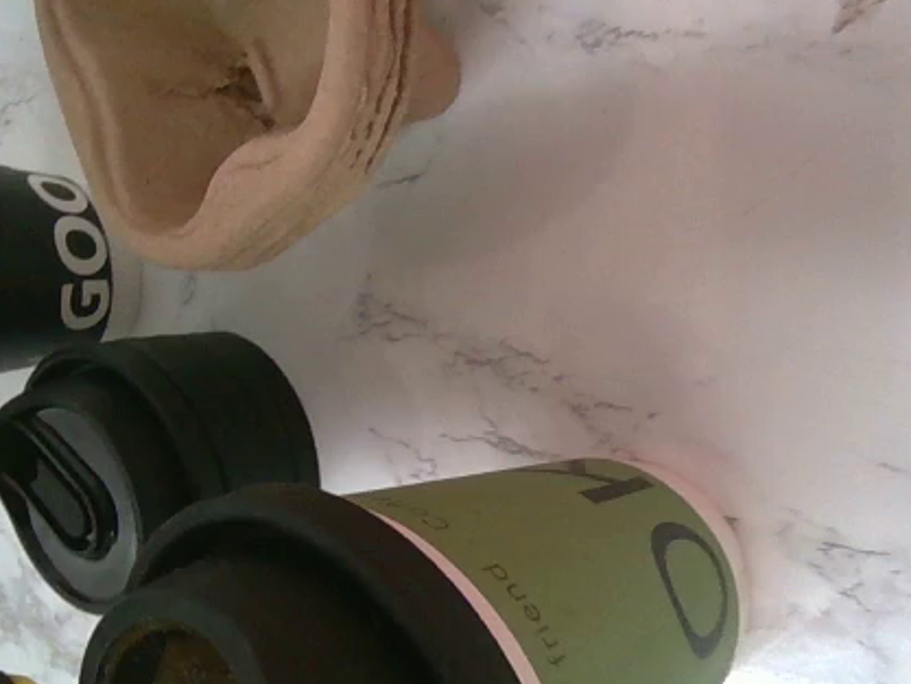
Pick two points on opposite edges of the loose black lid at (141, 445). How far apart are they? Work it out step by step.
Real span ≈ 9.5 cm
Endpoints: (13, 522), (275, 365)
Span in the image = √((275 - 13)² + (522 - 365)²) = 305 px
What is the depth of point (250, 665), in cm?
10.1
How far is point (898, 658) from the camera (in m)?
0.18
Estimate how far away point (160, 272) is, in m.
0.30
